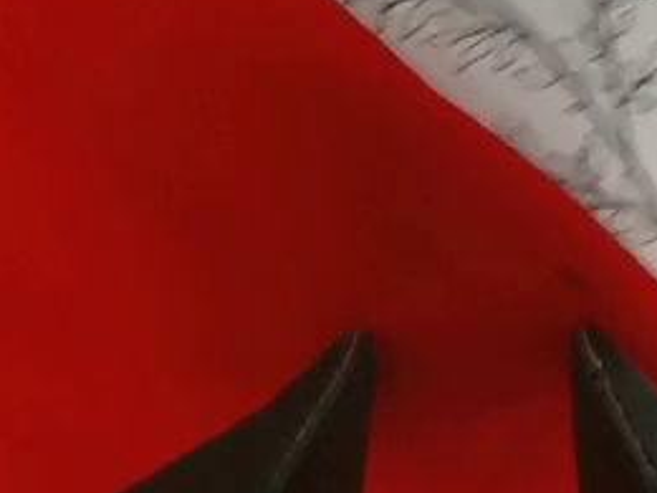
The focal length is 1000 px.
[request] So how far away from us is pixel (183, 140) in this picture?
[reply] 5.7 in
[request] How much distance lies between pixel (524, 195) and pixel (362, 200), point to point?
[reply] 0.9 in
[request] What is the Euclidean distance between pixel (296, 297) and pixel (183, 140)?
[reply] 1.1 in
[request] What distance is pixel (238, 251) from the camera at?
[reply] 5.9 in
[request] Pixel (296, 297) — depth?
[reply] 6.0 in
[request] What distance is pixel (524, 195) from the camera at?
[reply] 5.5 in
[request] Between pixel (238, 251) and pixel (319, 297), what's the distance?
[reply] 0.5 in
